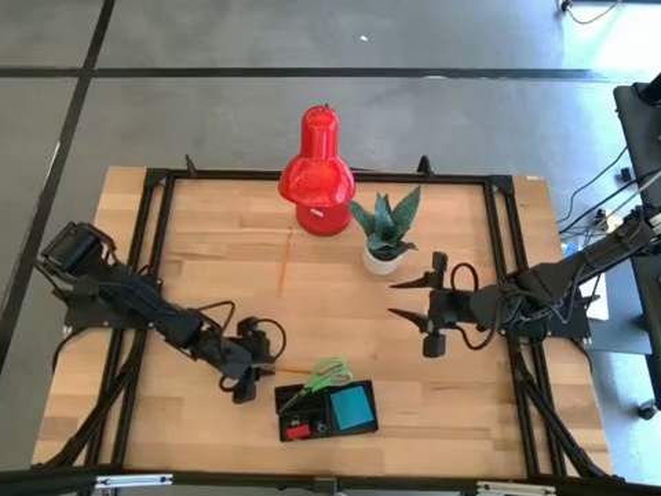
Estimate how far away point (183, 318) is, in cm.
81.0
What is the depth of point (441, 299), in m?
0.70
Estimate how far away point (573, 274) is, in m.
0.70
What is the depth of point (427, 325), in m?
0.77
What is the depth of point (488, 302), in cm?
65.8
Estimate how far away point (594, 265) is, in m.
0.70
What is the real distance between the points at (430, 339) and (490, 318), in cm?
13.1
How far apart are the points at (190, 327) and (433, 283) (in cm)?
45.3
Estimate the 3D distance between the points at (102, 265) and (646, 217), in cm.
93.7
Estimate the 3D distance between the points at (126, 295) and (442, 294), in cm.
50.8
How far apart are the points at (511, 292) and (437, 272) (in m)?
0.14
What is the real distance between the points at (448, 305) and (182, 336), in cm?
47.9
